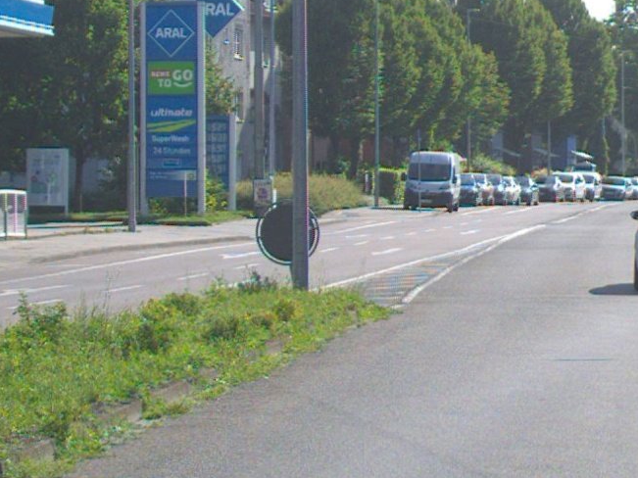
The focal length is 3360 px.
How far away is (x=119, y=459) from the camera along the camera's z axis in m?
17.2

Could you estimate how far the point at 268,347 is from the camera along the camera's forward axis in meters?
24.8

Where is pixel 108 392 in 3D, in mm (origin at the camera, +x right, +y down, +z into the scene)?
(-1193, 865, 19139)

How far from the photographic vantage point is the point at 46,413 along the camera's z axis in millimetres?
17488

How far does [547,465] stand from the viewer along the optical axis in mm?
16944

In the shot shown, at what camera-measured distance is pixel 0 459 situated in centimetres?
1617

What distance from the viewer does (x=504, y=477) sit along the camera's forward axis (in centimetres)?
1626

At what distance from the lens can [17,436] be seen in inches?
642

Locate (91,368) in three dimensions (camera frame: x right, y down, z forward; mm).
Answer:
(-1346, 767, 20039)

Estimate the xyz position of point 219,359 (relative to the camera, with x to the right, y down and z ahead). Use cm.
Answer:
(-68, 82, 2301)

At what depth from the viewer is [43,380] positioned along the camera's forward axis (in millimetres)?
19240

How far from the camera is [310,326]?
2784 centimetres
